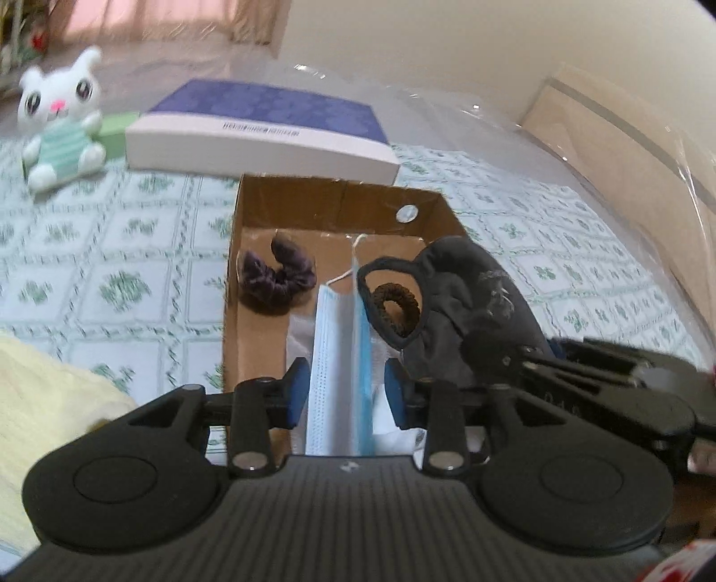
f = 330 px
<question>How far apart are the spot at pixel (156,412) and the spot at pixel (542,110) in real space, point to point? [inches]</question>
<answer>About 71.8in.</answer>
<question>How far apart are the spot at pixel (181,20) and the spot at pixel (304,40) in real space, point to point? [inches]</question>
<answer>About 38.1in.</answer>
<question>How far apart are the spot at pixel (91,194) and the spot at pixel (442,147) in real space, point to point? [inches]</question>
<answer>About 26.5in.</answer>
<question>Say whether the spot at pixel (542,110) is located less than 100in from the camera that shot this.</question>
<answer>Yes.</answer>
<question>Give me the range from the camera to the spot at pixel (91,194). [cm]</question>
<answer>About 30.8cm.</answer>
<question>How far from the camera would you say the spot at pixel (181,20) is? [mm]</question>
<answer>About 1208mm.</answer>
